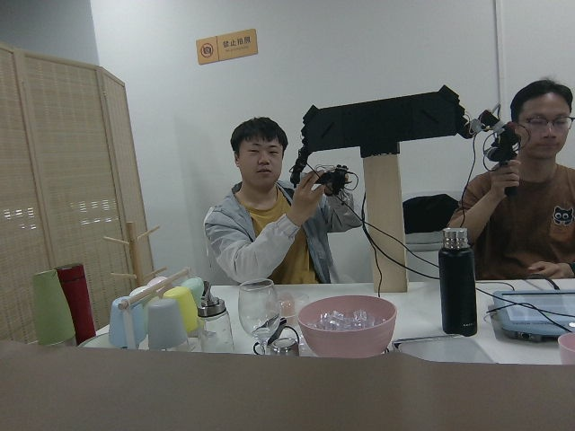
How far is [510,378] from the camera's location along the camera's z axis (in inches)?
20.62

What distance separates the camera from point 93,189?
1.867 meters

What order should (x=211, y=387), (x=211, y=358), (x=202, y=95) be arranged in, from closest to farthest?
1. (x=211, y=387)
2. (x=211, y=358)
3. (x=202, y=95)

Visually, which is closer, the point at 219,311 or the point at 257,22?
the point at 219,311

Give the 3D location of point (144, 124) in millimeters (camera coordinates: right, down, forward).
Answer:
(-956, -623, 2780)

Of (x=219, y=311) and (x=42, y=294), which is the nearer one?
(x=219, y=311)

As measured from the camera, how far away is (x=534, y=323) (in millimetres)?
828

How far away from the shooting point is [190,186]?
9.081ft

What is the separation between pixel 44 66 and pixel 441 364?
1.796 meters

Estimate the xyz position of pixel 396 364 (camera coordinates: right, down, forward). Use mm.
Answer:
(151, 204, 582)

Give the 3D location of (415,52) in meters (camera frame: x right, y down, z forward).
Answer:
(0.706, -0.916, 2.311)

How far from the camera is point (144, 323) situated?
85.0 centimetres

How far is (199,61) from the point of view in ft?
8.600

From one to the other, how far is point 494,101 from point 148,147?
2.124 meters

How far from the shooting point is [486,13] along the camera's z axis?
219.6cm

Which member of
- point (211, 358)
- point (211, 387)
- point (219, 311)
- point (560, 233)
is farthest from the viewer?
point (560, 233)

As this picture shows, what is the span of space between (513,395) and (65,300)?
83.9 cm

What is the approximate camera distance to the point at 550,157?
1348mm

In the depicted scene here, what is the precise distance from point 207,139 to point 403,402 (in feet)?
7.854

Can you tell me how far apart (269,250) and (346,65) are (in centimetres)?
155.9

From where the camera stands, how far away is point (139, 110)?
277.4 cm

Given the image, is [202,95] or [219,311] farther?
[202,95]

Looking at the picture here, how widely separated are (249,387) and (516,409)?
0.328m
